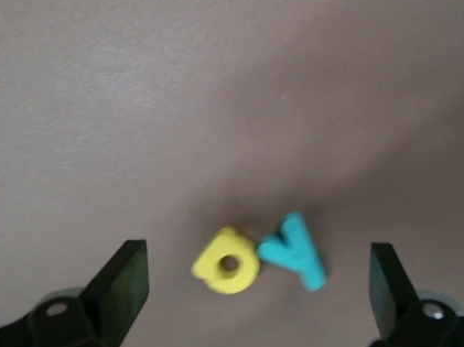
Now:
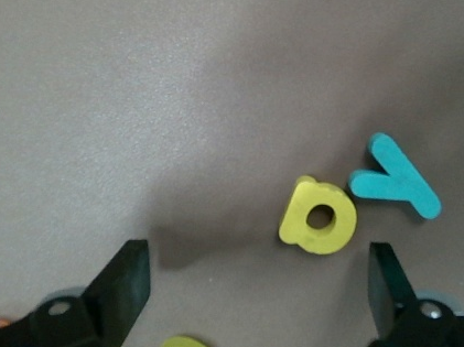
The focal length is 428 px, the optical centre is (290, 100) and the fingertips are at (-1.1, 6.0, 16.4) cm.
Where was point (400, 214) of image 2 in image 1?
[292, 280]
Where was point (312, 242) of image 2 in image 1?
[214, 282]
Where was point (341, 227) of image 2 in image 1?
[241, 277]
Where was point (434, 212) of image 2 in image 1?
[316, 285]
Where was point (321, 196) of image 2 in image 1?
[234, 249]
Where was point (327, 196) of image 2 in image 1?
[239, 250]
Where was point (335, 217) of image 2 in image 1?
[239, 268]
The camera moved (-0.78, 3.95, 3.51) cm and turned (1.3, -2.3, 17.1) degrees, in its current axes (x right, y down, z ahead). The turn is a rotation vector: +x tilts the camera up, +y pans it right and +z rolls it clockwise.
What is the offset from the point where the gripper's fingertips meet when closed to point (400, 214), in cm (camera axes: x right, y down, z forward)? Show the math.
Same point in image 1: (292, 280)
Lens distortion: small
With the camera's turn undone = (292, 280) rotated by (-1.3, 2.3, -17.1) degrees = (364, 281)
Disparity in y = 281 - 214 = 67 px
Pixels from centre = 281 - 100 = 181 px
Depth = (focal length * move down - pixels from centre * move ahead) / disparity = (428 * 3.95 - 181 * 3.51) / 67 = (1690.6 - 635.31) / 67 = 1055.29 / 67 = 15.8 cm
Right of the camera = (x - centre x) * depth / focal length = (400 - 290) * 15.8 / 428 = 4.1 cm
Down from the camera = (y - centre y) * depth / focal length = (214 - 100) * 15.8 / 428 = 4.2 cm
From the fingertips = (right, down, depth) - fingertips = (4.1, 4.2, 15.8) - (-1.1, 6.0, 16.4) = (5.2, -1.8, -0.6) cm
If I closed now, would that point be between the fingertips? no
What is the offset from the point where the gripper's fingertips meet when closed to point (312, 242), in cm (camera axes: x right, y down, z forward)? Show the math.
Same point in image 1: (214, 282)
Lens distortion: small
With the camera's turn undone = (214, 282) rotated by (-1.3, 2.3, -17.1) degrees = (289, 305)
Disparity in y = 305 - 242 = 63 px
Pixels from centre = 305 - 100 = 205 px
Depth = (focal length * move down - pixels from centre * move ahead) / disparity = (428 * 3.95 - 205 * 3.51) / 63 = (1690.6 - 719.55) / 63 = 971.05 / 63 = 15.4 cm
Right of the camera = (x - centre x) * depth / focal length = (312 - 290) * 15.4 / 428 = 0.8 cm
Down from the camera = (y - centre y) * depth / focal length = (242 - 100) * 15.4 / 428 = 5.1 cm
From the fingertips = (right, down, depth) - fingertips = (0.8, 5.1, 15.4) - (-1.1, 6.0, 16.4) = (1.9, -0.9, -1.0) cm
If I closed now, would that point be between the fingertips? yes
